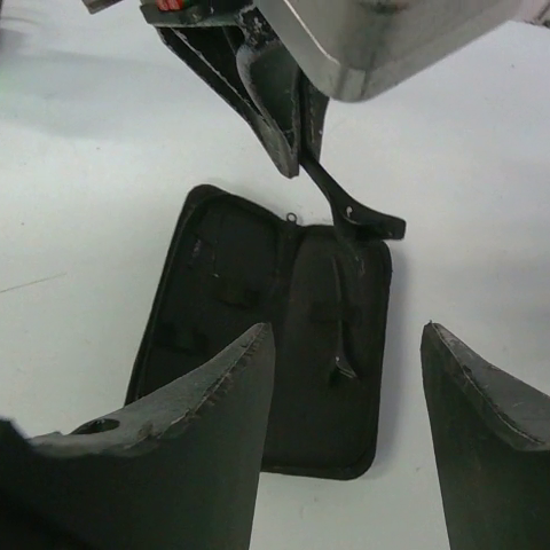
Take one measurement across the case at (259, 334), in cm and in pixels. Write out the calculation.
Physical span ~ 18.3 cm
Edges: (154, 303), (380, 370)
Apparent span = sqrt((380 - 154)**2 + (370 - 303)**2) = 236 px
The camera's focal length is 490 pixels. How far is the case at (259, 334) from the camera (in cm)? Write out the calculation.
Distance = focal length * physical span / apparent span = 490 * 18.3 / 236 = 38.0 cm
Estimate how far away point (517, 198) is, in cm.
57.4
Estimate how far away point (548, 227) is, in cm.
57.2
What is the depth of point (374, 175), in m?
0.52
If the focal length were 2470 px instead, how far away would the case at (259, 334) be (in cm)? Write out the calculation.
Distance = focal length * physical span / apparent span = 2470 * 18.3 / 236 = 191.5 cm
